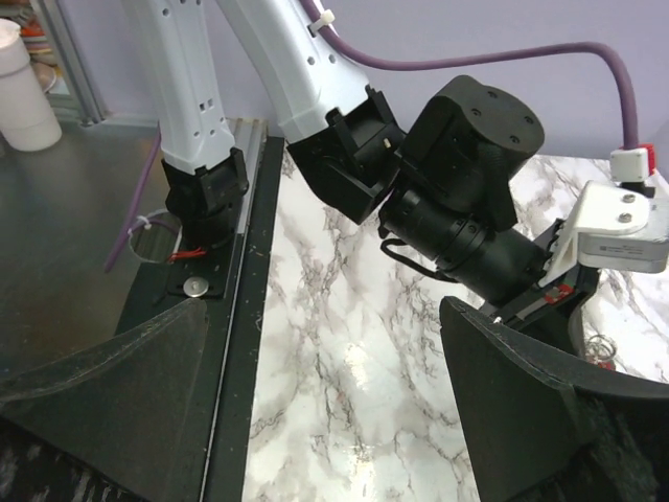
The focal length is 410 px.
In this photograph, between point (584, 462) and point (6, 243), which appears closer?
point (584, 462)

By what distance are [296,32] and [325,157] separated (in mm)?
82

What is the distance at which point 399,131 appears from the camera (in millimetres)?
318

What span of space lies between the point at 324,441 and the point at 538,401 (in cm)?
37.1

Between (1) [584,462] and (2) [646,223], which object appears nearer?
(1) [584,462]

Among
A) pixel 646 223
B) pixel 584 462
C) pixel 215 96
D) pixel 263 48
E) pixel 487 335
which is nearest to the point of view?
pixel 584 462

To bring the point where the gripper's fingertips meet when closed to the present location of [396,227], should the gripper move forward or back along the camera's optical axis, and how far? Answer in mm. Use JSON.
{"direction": "forward", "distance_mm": 156}

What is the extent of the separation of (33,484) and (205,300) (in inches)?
17.74

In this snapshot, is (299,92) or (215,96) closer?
(299,92)

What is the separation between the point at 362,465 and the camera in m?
0.396

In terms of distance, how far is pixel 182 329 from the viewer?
0.127 meters

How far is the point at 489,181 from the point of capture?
0.808 ft

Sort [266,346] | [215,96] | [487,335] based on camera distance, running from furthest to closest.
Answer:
[266,346] → [215,96] → [487,335]

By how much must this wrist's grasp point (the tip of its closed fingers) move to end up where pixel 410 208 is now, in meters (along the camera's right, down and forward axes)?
(0.058, -0.051, 0.144)

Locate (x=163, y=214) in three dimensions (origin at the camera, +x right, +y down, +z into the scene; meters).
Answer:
(-0.248, -0.055, 0.584)

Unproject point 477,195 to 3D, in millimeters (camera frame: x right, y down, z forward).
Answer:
(89, -37, 259)

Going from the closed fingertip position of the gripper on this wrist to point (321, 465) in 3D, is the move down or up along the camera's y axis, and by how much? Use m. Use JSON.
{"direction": "down", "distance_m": 0.185}

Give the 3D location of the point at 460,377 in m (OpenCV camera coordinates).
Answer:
(0.037, 0.038, 0.124)

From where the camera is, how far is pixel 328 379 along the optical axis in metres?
0.450

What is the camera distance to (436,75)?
0.690 metres

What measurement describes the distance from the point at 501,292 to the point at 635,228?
9.6 centimetres

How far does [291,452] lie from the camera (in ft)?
1.306

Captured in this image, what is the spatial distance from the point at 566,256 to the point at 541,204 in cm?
48.6

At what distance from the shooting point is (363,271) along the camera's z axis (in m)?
0.552

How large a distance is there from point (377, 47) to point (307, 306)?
43.3cm

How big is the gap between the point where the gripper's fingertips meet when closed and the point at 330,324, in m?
0.352

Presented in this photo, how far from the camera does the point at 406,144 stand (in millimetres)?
272
